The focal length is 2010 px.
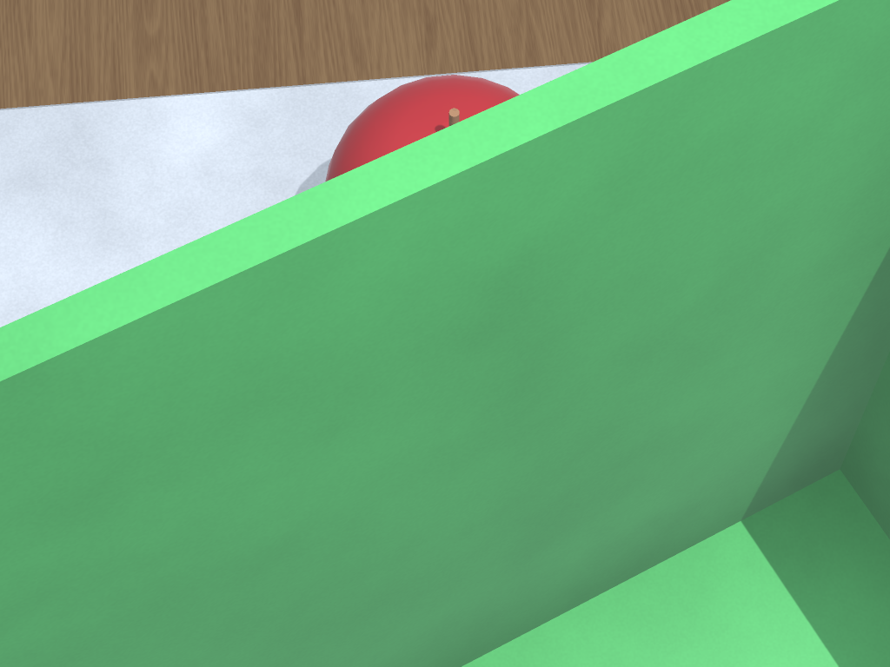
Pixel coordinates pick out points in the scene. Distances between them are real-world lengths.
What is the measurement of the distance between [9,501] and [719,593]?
234 millimetres

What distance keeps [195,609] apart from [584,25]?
1.109 meters

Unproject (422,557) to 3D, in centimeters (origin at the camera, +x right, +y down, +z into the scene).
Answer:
(-0.5, 4.6, 41.1)

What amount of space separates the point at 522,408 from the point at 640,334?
0.026 meters

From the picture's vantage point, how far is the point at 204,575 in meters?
0.363

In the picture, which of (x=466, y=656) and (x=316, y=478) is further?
(x=466, y=656)

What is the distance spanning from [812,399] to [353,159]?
127 mm

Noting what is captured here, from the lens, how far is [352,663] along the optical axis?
0.442 metres

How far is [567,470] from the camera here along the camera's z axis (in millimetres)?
413

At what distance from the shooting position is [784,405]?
44.8 centimetres

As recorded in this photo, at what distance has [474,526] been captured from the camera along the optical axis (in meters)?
0.412

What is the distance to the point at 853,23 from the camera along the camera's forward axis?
317mm

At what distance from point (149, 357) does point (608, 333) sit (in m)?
0.105

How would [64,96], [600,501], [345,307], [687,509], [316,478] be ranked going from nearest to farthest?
1. [345,307]
2. [316,478]
3. [600,501]
4. [687,509]
5. [64,96]

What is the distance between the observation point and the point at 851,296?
414mm

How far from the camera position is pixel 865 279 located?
1.347ft

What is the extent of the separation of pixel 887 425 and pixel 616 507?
73mm

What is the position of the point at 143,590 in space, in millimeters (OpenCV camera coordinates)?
(-53, 45, 355)

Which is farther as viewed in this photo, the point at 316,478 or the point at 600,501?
the point at 600,501

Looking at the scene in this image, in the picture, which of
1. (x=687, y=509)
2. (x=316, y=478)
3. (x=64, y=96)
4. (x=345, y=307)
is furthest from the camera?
(x=64, y=96)

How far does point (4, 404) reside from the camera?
0.281 m

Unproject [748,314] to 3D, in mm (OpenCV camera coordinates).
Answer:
(59, -4, 394)
